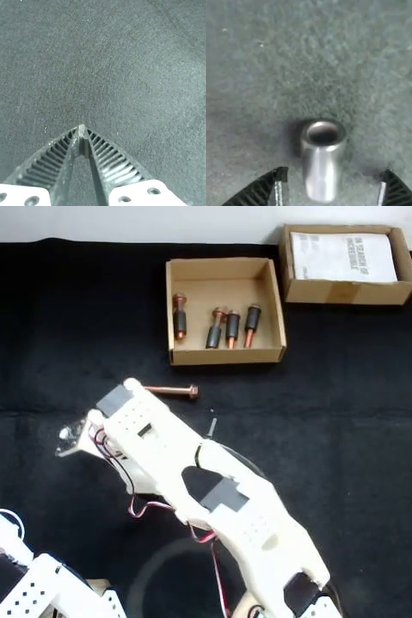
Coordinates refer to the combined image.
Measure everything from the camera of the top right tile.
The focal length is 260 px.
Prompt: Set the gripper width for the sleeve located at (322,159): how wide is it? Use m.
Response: 0.02 metres

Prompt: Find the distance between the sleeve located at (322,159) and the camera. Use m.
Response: 0.11 metres

